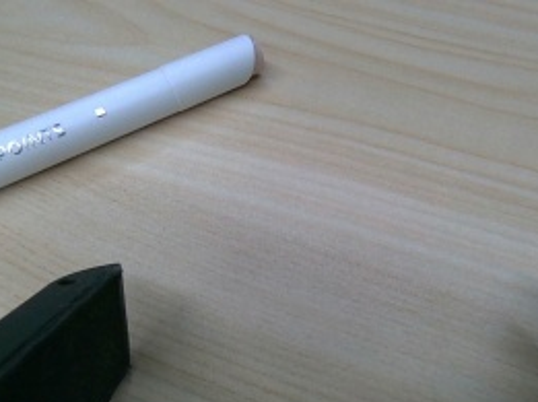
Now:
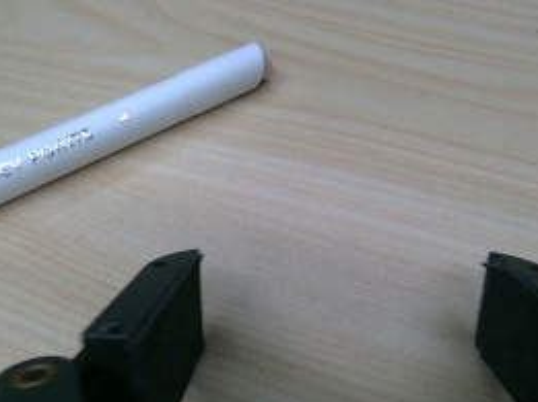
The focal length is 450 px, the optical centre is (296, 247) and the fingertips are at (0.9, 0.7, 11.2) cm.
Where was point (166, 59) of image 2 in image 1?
[153, 50]
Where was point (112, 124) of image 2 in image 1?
[87, 119]
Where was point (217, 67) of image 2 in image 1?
[204, 60]
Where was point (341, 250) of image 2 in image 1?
[329, 263]
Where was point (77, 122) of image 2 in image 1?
[50, 116]
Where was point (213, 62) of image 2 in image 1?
[200, 55]
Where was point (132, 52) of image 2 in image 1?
[117, 42]
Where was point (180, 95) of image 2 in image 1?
[162, 90]
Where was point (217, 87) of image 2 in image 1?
[203, 82]
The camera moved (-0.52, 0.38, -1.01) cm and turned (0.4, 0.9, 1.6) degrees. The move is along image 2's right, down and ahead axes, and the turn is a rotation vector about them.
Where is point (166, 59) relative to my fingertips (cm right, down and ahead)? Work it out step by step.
In image 1: (153, 50)
Lens distortion: small
Corrected for the turn = (153, 50) rotated by (-0.4, -0.9, -1.6) degrees = (140, 57)
Disparity in x = 140 − 166 = -26 px
Pixels from centre = 140 − 296 = -156 px
Depth = (focal length × move right − pixels from centre × move ahead) / disparity = (450 × (-0.52) − (-156) × (-1.01)) / (-26) = (-234 − 157.56) / (-26) = -391.56 / (-26) = 15.1 cm
Right of the camera = (x − centre x) × depth / focal length = (166 − 296) × 15.1 / 450 = -4.4 cm
Down from the camera = (y − centre y) × depth / focal length = (59 − 247) × 15.1 / 450 = -6.3 cm
From the fingertips = (right, down, depth) − fingertips = (-4.4, -6.3, 15.1) − (0.9, 0.7, 11.2) = (-5.3, -7.0, 3.9) cm
Between the fingers? no
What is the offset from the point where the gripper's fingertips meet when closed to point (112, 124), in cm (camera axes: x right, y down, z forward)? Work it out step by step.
In image 1: (87, 119)
Lens distortion: small
Corrected for the turn = (87, 119) rotated by (-0.4, -0.9, -1.6) degrees = (75, 127)
Disparity in x = 75 − 112 = -37 px
Pixels from centre = 75 − 296 = -221 px
Depth = (focal length × move right − pixels from centre × move ahead) / disparity = (450 × (-0.52) − (-221) × (-1.01)) / (-37) = (-234 − 223.21) / (-37) = -457.21 / (-37) = 12.4 cm
Right of the camera = (x − centre x) × depth / focal length = (112 − 296) × 12.4 / 450 = -5.1 cm
Down from the camera = (y − centre y) × depth / focal length = (124 − 247) × 12.4 / 450 = -3.4 cm
From the fingertips = (right, down, depth) − fingertips = (-5.1, -3.4, 12.4) − (0.9, 0.7, 11.2) = (-6.0, -4.1, 1.2) cm
Between the fingers? no
